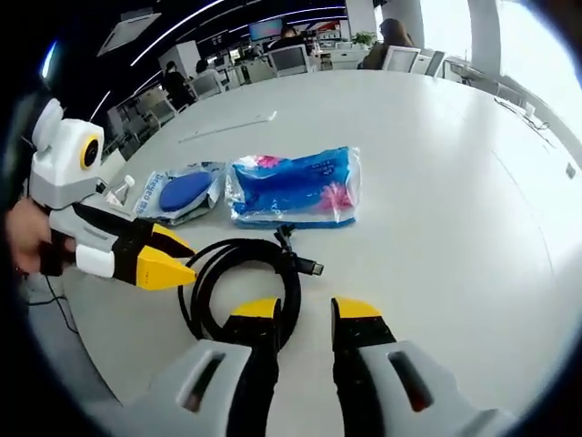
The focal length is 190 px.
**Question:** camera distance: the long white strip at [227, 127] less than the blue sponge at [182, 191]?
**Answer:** Nope.

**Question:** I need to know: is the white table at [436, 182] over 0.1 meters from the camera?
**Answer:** Yep.

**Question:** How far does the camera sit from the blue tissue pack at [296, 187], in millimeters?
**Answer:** 198 millimeters or so.

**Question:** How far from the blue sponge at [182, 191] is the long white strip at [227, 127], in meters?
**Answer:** Just about 0.234 meters.

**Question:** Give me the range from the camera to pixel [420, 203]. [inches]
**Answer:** Approximately 6.9 inches.

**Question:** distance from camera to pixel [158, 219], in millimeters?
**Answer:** Somewhere near 226 millimeters.

